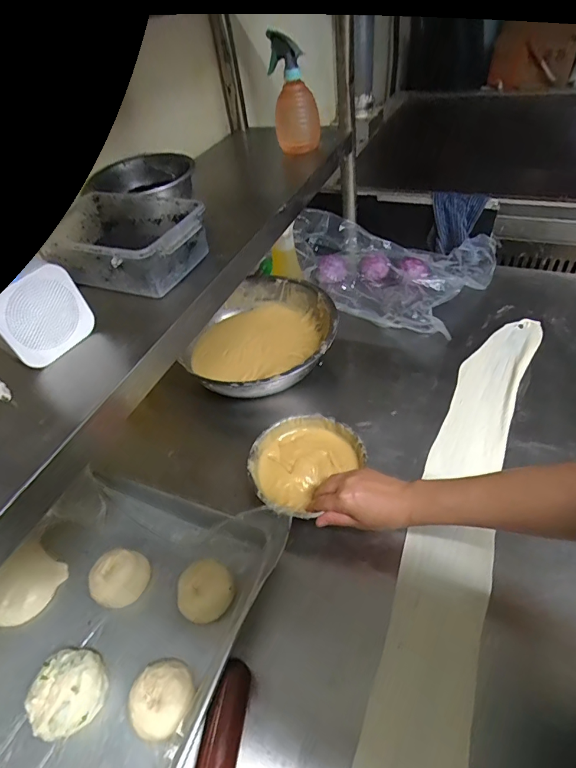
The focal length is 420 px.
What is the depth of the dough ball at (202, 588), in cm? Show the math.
Edge pixels: (205, 559), (205, 624)
True size ≈ 8.3 cm
Size in pixels = 624 − 559 = 65 px
Distance = focal length × true size / size in pixels = 420 × 8.3 / 65 = 53.6 cm
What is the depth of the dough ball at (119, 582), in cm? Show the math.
Edge pixels: (88, 577), (150, 577)
True size ≈ 8.2 cm
Size in pixels = 150 − 88 = 62 px
Distance = focal length × true size / size in pixels = 420 × 8.2 / 62 = 55.5 cm
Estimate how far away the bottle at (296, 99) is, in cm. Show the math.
Edge pixels: (283, 33), (299, 155)
True size ≈ 24.2 cm
Size in pixels = √((299 − 283)² + (155 − 33)²) = 123 px
Distance = focal length × true size / size in pixels = 420 × 24.2 / 123 = 82.6 cm
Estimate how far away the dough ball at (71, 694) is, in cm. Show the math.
Edge pixels: (66, 648), (66, 738)
True size ≈ 10.2 cm
Size in pixels = 738 − 648 = 90 px
Distance = focal length × true size / size in pixels = 420 × 10.2 / 90 = 47.6 cm
